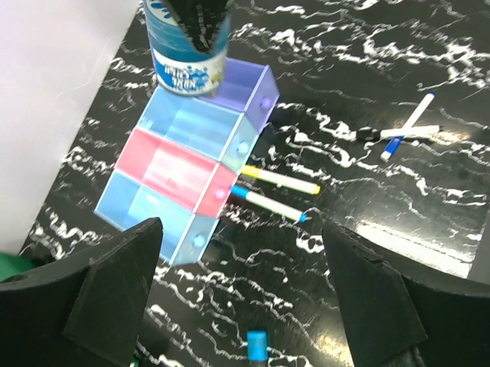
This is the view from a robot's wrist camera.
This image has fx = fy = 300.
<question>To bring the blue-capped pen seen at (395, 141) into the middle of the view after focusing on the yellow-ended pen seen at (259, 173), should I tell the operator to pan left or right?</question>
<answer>right</answer>
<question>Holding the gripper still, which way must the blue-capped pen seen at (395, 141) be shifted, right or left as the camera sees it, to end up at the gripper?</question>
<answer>left</answer>
